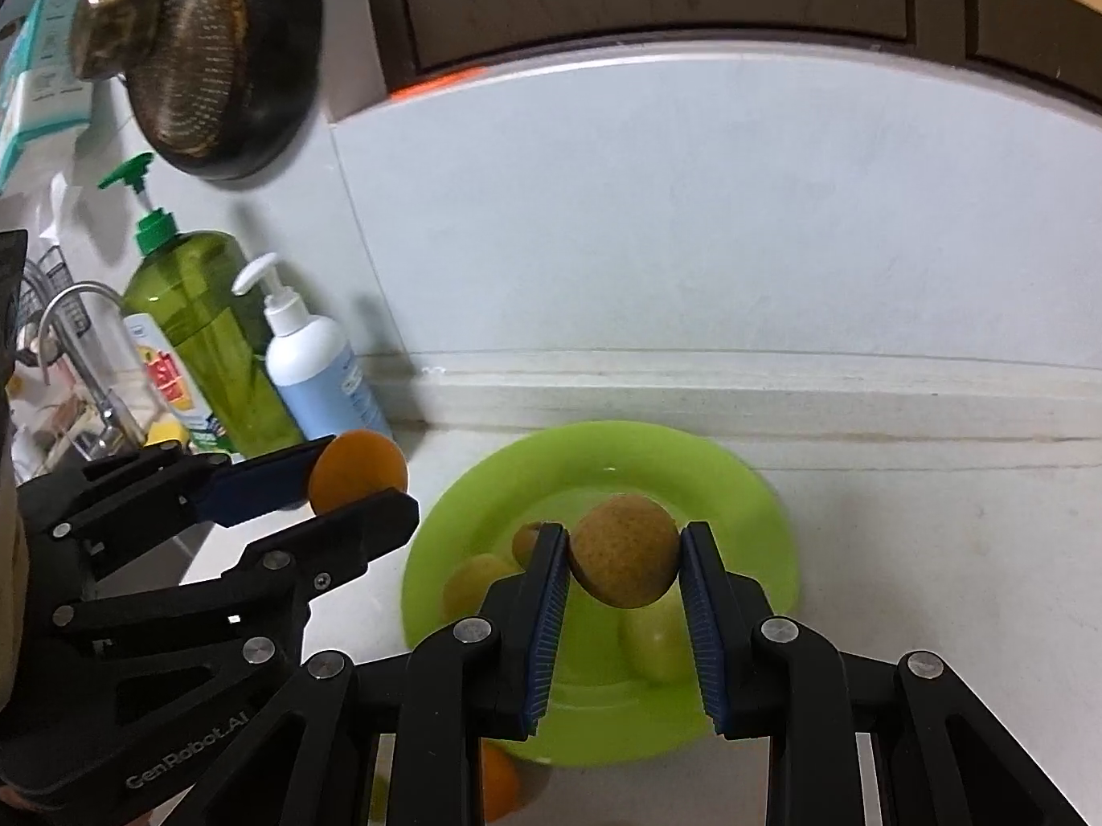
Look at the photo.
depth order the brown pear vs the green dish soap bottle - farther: green dish soap bottle
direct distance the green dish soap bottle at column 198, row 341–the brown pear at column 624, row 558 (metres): 0.31
